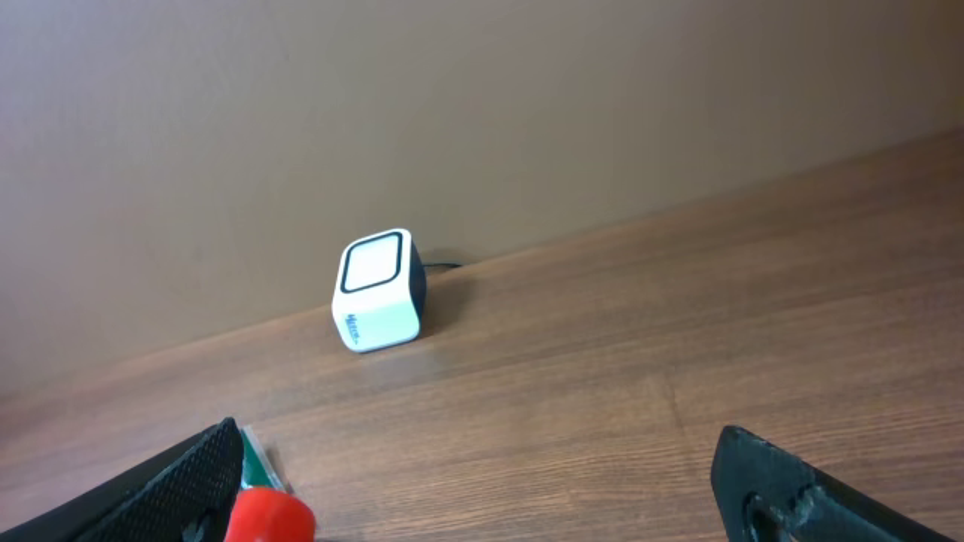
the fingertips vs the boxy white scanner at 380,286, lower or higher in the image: lower
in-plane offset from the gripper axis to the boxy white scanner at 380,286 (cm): left by 10.4, down by 15.7
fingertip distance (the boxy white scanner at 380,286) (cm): 42.7
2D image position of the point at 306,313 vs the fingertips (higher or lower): higher
